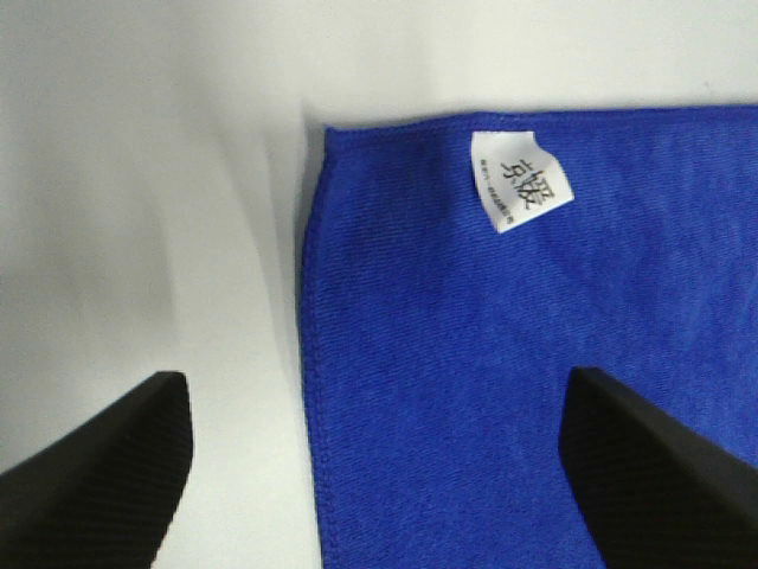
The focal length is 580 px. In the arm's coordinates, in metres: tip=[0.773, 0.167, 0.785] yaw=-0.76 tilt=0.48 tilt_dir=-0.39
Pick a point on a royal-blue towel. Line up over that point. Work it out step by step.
Royal-blue towel: pixel (445, 326)
Going straight down, the gripper lands at: (292, 335)
Offset right in the picture ≈ 0.052 m
Offset up in the picture ≈ -0.003 m
Picture right, in the arm's axes = (cos(yaw), sin(yaw)) = (cos(-0.76), sin(-0.76)) = (0.725, -0.689)
Picture up, in the arm's axes = (-sin(yaw), cos(yaw)) = (0.689, 0.725)
Move = offset right × picture right + offset up × picture up = 0.052 × (0.725, -0.689) + (-0.003) × (0.689, 0.725) = (0.036, -0.038) m
Goal = tip + move = (0.773, 0.167) + (0.036, -0.038) = (0.809, 0.129) m
Distance to move = √(0.036² + (-0.038)²) = 0.052 m
Lined up to begin with (within 0.02 m)? 0.052 ≥ 0.02, so no
